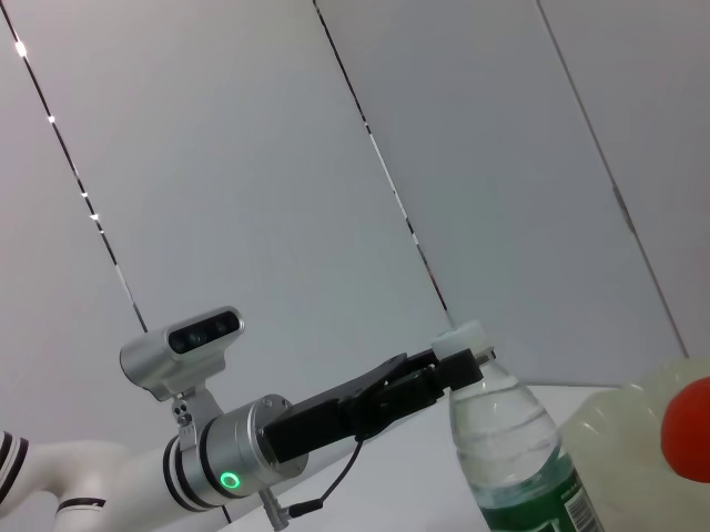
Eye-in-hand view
From the lens, the point at (247, 427) is about 43.1 centimetres away.
From where the picture was taken, the point at (326, 376) is about 92.2 centimetres away.
Of the point at (148, 29) and the point at (143, 507), nearest the camera position is the point at (143, 507).
The depth of the point at (275, 366) is 89.7 centimetres.
A straight line from the point at (247, 427) to the point at (275, 366) would be 46.9 centimetres long.
The scene depth at the point at (77, 159) is 82.6 centimetres.
From the point at (300, 278) to the point at (77, 159) it is 31.5 centimetres.
The distance between the lens and the point at (300, 278) is 92.0 centimetres.
